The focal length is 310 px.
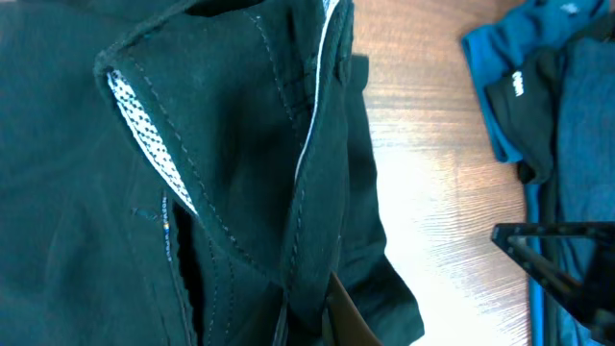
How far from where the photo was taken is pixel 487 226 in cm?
37.0

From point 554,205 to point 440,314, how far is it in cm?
22.5

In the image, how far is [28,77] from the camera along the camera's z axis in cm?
18.8

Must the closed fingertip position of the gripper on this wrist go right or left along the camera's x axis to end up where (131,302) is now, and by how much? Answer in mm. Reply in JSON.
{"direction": "left", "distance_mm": 115}

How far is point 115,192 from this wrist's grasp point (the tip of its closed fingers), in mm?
167

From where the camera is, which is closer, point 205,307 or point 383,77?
point 205,307

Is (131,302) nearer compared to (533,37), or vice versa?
(131,302)

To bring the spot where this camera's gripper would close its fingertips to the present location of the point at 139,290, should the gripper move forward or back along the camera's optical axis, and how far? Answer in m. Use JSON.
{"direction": "forward", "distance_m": 0.110}

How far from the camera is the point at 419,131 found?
0.33m

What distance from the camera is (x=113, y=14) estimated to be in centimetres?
20.9

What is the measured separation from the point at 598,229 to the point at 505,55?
270mm

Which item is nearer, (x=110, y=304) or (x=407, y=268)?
(x=110, y=304)

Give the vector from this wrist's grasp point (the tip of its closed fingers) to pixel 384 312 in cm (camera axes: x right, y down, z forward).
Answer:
(6.3, 7.9, 15.7)

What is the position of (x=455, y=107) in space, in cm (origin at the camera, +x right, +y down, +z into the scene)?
(16.8, -7.6, 35.3)

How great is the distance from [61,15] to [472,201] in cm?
40.5

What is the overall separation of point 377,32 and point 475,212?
230 millimetres

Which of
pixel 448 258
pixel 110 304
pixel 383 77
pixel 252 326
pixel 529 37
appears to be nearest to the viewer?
pixel 252 326

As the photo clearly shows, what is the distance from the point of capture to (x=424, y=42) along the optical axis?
0.34 m

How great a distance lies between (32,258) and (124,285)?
0.05 metres

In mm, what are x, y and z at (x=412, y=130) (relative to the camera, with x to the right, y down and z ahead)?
(109, -46, 324)

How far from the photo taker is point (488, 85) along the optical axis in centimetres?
36.5

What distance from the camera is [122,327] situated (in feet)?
0.65

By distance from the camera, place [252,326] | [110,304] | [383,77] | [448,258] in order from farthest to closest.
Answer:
1. [448,258]
2. [383,77]
3. [110,304]
4. [252,326]

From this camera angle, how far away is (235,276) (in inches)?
8.62

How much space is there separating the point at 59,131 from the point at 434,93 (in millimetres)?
335

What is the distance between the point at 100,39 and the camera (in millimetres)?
199

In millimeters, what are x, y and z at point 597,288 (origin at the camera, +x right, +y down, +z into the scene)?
(161, 64, 172)
